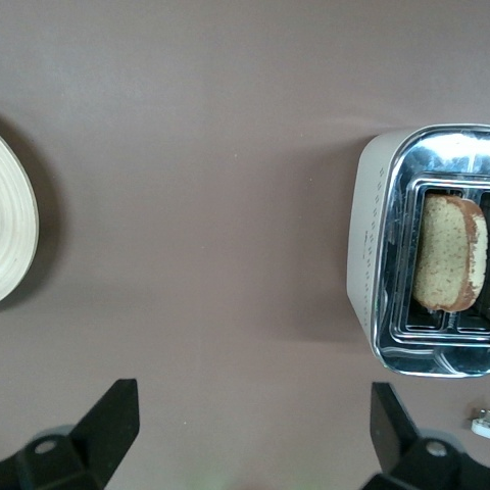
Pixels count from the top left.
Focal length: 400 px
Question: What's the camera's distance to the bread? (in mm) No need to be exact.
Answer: About 349 millimeters

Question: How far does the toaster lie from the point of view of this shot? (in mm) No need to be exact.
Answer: About 375 millimeters

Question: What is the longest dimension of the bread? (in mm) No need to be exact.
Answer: About 102 millimeters

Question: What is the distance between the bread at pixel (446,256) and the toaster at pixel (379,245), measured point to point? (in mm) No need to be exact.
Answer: About 60 millimeters

